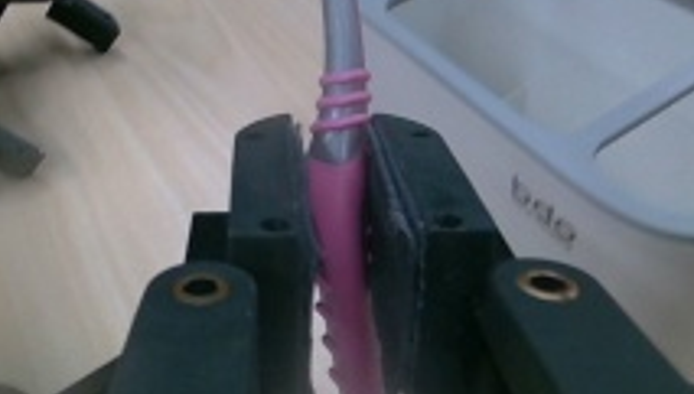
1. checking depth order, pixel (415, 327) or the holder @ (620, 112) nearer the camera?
pixel (415, 327)
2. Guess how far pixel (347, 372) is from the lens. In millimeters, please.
106 mm
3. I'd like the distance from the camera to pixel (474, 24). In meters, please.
0.252 m
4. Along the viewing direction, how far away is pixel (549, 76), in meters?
0.267 m
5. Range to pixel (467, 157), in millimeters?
194 mm
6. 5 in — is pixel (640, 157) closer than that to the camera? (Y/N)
N
